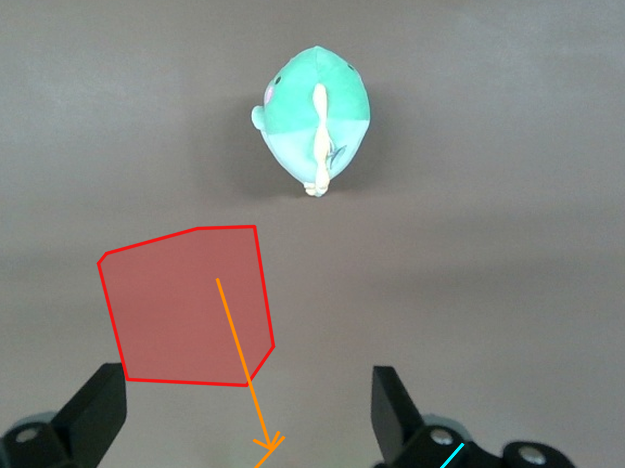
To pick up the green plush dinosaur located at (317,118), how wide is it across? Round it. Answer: roughly 0.10 m
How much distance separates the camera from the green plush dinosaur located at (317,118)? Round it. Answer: roughly 0.37 m
